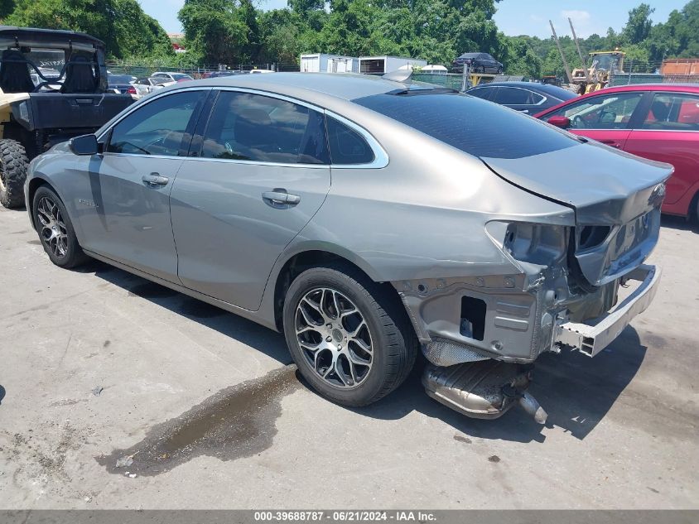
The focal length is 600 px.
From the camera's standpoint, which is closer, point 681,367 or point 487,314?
point 487,314

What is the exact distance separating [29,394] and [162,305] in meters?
1.43

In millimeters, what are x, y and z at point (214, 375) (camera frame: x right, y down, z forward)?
(-849, 711, 3730)

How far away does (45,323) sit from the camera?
4424 mm

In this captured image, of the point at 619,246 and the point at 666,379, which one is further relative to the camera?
the point at 666,379

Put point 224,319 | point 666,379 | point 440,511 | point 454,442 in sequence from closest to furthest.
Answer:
point 440,511, point 454,442, point 666,379, point 224,319

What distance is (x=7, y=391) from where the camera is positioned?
3.50 m

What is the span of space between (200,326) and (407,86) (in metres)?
2.27

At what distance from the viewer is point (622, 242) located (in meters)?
3.16

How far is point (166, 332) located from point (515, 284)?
270cm

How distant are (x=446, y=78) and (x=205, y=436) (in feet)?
84.3

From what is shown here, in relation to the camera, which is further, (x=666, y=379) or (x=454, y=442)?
(x=666, y=379)

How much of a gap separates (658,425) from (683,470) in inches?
15.9

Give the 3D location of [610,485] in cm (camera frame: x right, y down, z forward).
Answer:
(121, 104, 277)

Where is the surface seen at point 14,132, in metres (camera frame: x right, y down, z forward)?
(-4.44, -1.72, 7.88)

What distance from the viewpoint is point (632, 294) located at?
329 centimetres

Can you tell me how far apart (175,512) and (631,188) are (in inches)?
104

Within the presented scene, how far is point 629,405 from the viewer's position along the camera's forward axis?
3462 mm

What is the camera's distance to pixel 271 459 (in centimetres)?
294

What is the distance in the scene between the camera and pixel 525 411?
3151mm

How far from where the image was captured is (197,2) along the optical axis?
47.3 meters

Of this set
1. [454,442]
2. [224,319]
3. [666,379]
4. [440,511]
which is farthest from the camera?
[224,319]

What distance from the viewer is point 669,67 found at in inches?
1566
